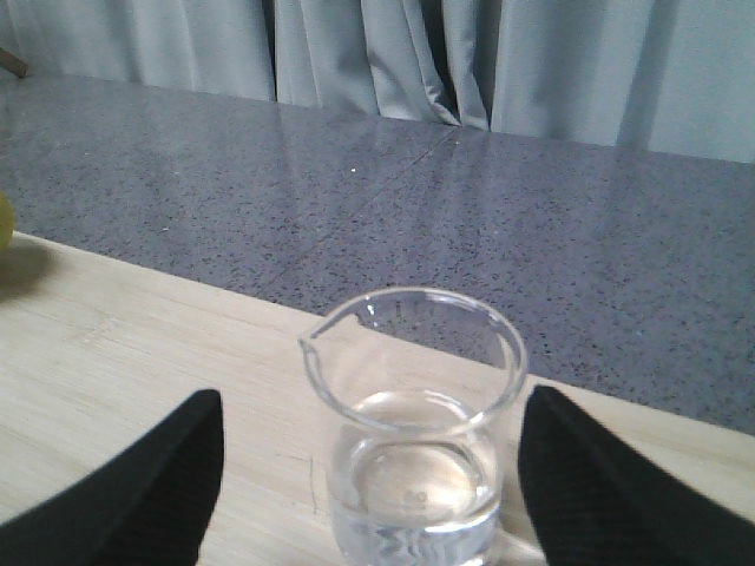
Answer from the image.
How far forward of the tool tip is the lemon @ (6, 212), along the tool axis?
About 0.151 metres.
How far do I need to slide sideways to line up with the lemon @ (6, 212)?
Probably 0.162 metres left.
